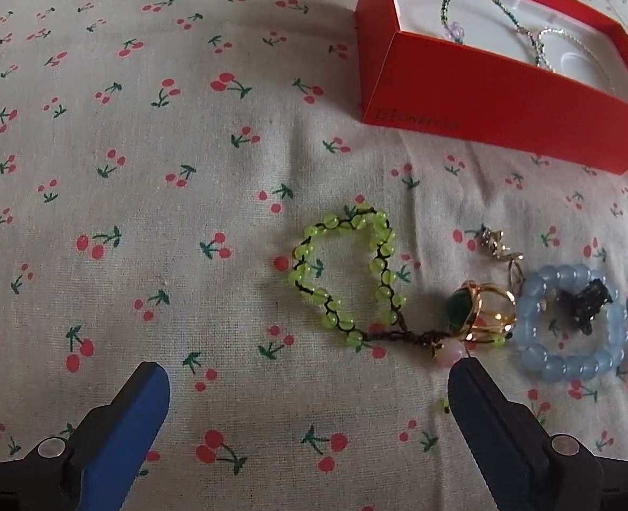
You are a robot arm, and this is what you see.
Please determine how far apart the surface at (374, 325) and the surface at (499, 298) are. (Unit: cm) Just the number. 5.4
Tell me the distance from the viewpoint to the surface at (141, 112). (Unit: cm) Just the number. 15.9
Which has the larger depth value, the surface at (374, 325) or the surface at (519, 45)? surface at (519, 45)
How far is the surface at (114, 432) from me, looking through this camera? (Unit: cm) Just the number. 7.7
Work out how far the surface at (50, 34) is from the camera's viewpoint. (Unit: cm) Just the number. 17.4
What is the distance between the camera and the surface at (169, 311)? (Unit: cm) Just the number. 13.7
Find the distance between the surface at (499, 298) and the camera. (Unit: cm) Just the number. 14.9
